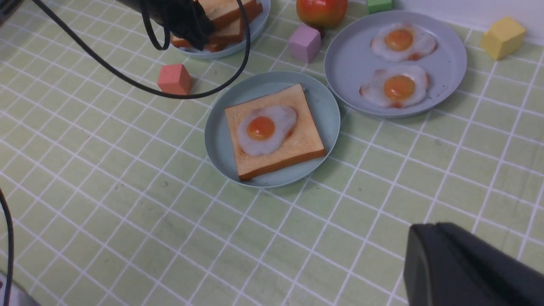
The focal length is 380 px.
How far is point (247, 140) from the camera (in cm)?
50.4
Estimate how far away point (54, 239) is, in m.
0.517
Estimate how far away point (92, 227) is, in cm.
51.4
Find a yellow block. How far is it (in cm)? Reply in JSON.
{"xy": [501, 41], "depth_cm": 48.8}
